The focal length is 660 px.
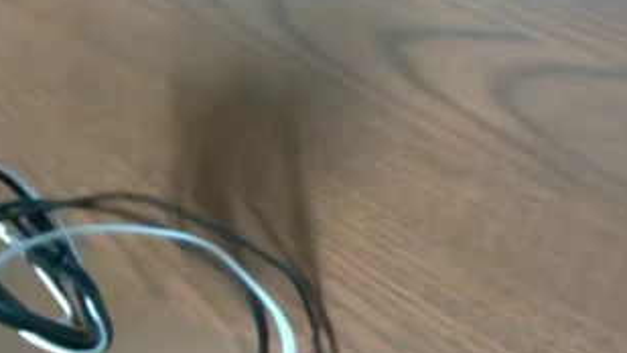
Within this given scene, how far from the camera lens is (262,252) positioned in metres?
0.434

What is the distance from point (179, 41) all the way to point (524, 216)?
12.30 inches

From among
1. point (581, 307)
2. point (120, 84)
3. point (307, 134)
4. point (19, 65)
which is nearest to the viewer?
point (581, 307)

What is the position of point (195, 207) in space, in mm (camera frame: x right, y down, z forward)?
(-84, 23, 466)

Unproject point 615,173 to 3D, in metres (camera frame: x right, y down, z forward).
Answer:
(0.180, -0.001, 0.395)

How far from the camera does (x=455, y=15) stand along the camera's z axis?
483mm

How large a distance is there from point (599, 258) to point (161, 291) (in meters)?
0.277

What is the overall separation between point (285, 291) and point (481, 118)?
0.560 feet

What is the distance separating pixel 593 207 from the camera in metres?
0.388

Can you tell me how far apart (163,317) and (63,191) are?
0.146m

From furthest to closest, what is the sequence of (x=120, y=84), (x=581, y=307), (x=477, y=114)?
(x=120, y=84) → (x=477, y=114) → (x=581, y=307)

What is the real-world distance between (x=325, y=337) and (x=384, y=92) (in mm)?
178

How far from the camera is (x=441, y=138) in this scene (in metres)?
0.438

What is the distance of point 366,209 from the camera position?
1.405ft

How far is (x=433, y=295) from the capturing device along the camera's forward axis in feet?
1.277

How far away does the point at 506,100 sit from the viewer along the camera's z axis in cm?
43.9

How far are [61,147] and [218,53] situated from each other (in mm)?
147

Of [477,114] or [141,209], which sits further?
[141,209]

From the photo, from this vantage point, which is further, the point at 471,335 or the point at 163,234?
the point at 163,234

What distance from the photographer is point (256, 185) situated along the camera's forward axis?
1.515ft

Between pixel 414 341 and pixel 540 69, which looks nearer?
pixel 414 341

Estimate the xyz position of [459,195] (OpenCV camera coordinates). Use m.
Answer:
(0.091, 0.013, 0.415)

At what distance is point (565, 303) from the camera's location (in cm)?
36.7
